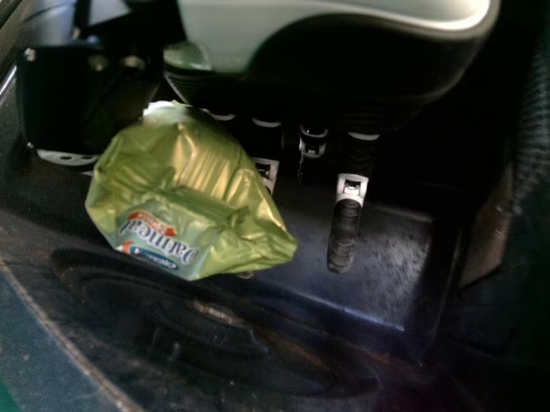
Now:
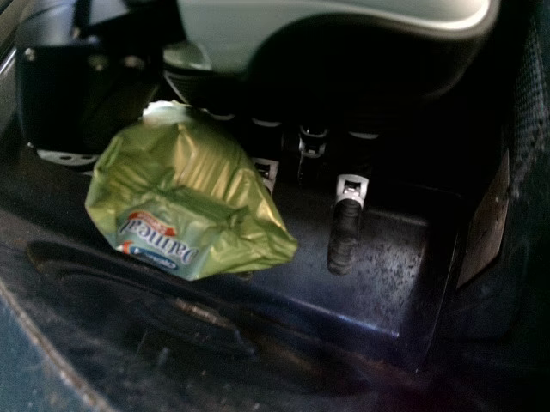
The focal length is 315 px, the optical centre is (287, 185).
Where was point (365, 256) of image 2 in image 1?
[371, 251]
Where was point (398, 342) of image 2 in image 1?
[403, 335]
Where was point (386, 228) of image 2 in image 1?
[391, 224]
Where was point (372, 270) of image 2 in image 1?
[378, 265]
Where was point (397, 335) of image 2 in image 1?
[402, 328]
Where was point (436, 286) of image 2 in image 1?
[439, 281]
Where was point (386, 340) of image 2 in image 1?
[391, 333]
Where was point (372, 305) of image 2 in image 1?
[378, 299]
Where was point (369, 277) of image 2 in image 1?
[375, 272]
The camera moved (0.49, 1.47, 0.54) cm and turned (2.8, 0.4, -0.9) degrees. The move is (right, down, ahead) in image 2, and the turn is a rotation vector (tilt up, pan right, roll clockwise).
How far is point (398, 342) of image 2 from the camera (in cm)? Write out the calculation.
Same point in image 1: (403, 335)
Lens distortion: too large to triangulate
Estimated depth ~ 26.1 cm
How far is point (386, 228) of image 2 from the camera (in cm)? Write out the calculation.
Same point in image 1: (391, 224)
Lens distortion: small
Without the rotation = (391, 224) rotated by (-2.8, -0.4, 0.9) degrees = (389, 241)
Shift in y = 241 - 228 = 13 px
Pixels from centre = 241 - 185 = 56 px
Depth = (focal length * move down - pixels from centre * move ahead) / shift = (315 * 1.47 - 56 * 0.54) / 13 = (463.05 - 30.24) / 13 = 432.81 / 13 = 33.3 cm
